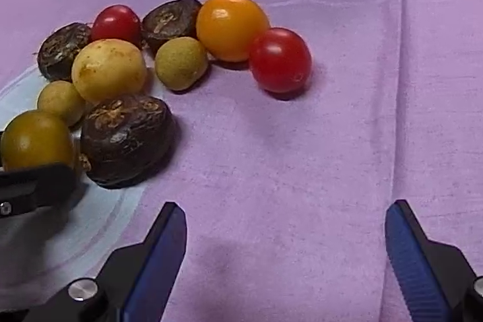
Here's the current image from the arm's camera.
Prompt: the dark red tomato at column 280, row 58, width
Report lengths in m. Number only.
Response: 0.03

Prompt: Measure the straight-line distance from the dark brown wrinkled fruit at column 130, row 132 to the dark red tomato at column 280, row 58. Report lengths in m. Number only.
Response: 0.07

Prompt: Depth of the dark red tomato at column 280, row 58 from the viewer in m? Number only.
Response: 0.18

